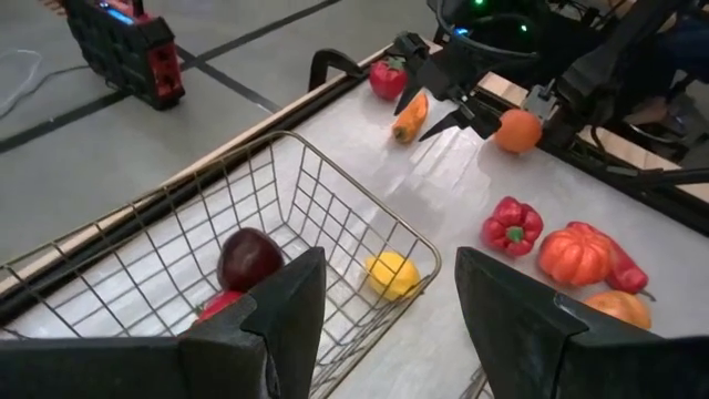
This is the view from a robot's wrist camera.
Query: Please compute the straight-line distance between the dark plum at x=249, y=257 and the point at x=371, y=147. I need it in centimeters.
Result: 30.6
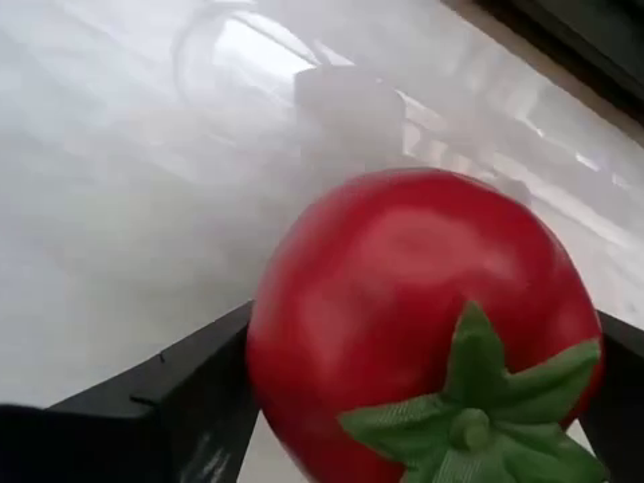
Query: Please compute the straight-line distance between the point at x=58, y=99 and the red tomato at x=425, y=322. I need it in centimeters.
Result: 11.6
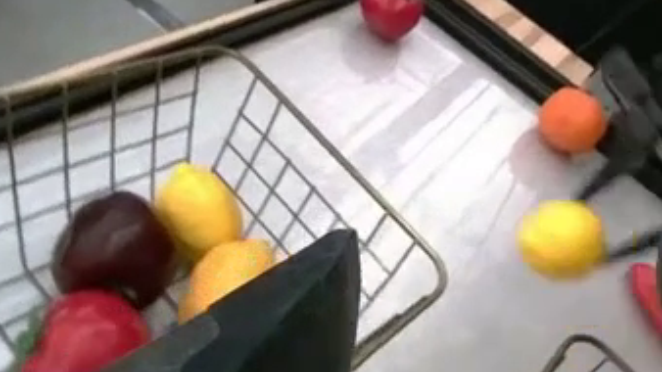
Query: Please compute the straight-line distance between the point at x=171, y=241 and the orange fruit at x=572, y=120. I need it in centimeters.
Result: 47.0
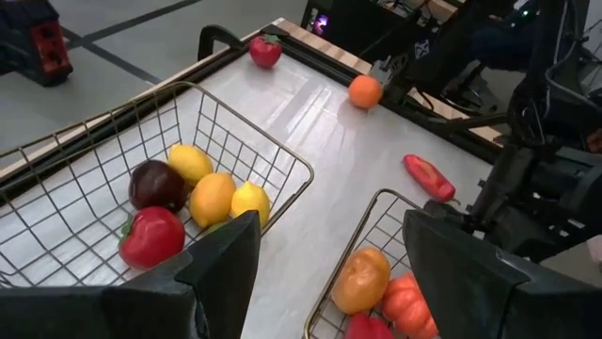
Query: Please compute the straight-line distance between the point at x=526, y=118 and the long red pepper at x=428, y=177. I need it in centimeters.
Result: 23.0
